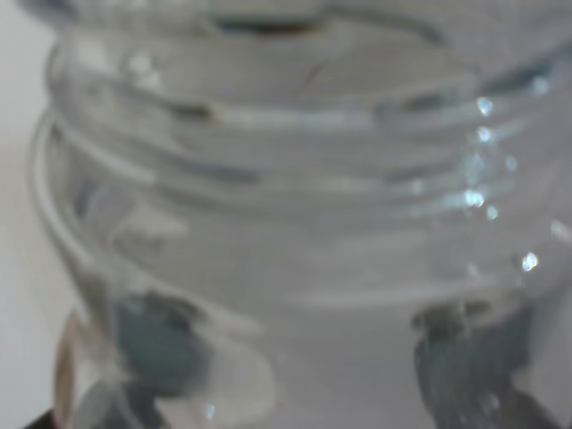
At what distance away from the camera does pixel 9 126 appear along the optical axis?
0.35 metres

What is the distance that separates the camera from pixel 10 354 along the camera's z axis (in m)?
0.30

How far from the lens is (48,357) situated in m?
0.31

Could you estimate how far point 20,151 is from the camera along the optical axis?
0.35 meters

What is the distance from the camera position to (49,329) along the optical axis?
320mm

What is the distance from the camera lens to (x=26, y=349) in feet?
1.00

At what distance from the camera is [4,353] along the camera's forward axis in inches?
11.66

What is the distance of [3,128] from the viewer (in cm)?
34.6
